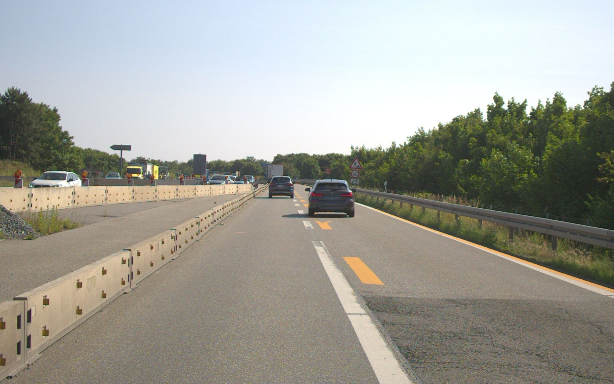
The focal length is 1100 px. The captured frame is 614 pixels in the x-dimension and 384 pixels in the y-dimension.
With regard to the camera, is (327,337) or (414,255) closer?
(327,337)

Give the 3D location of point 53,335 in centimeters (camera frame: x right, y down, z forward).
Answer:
(-211, 123, 922)

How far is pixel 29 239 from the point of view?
24.4 metres

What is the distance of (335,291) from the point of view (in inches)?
570

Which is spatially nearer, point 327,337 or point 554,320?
point 327,337

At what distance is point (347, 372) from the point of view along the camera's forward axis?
8452mm

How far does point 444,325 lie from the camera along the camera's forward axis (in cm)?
1138

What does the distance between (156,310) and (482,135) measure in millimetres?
53094

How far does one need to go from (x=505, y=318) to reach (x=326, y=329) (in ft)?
7.85

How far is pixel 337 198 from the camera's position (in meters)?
40.8

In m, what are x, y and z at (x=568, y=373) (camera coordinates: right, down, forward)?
(2.10, 1.47, 8.73)

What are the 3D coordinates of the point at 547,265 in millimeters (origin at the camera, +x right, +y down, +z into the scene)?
(4432, 1397, 20017)

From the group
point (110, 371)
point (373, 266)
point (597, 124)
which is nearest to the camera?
point (110, 371)

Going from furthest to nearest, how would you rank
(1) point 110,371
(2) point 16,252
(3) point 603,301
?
(2) point 16,252 > (3) point 603,301 > (1) point 110,371

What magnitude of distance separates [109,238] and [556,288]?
12548mm

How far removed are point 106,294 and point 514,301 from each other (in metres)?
5.20

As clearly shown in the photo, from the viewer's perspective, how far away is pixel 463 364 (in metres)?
9.02

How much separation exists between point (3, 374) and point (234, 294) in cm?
643

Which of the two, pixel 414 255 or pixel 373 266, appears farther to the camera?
pixel 414 255

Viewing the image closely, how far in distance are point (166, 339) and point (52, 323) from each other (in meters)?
1.16

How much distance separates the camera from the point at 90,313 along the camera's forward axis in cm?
1053

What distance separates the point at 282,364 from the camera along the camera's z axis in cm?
873

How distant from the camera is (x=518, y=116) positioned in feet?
180
